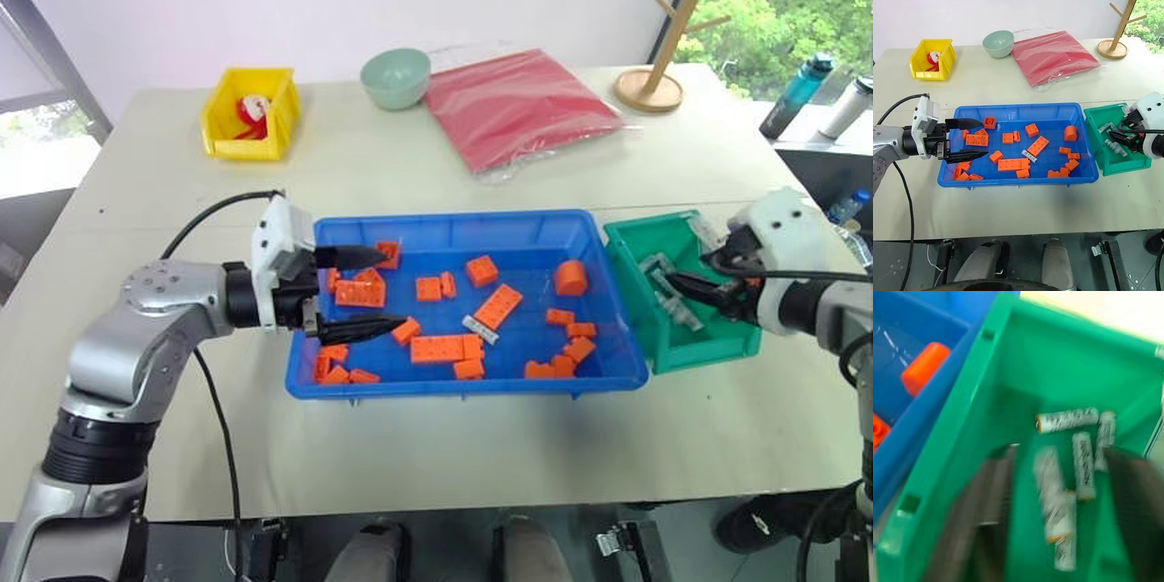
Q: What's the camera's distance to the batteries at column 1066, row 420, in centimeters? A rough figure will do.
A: Roughly 19 cm.
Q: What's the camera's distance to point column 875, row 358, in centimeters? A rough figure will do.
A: Roughly 19 cm.
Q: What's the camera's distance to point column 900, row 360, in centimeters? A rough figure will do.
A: Roughly 20 cm.
